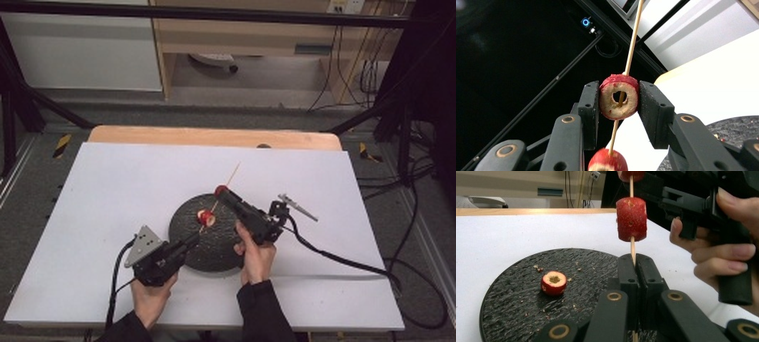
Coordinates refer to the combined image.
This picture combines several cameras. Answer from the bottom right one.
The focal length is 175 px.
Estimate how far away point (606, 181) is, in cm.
161.9
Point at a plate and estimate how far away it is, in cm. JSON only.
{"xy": [505, 299], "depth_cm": 17.7}
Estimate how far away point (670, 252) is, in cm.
41.9
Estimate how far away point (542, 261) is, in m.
0.242
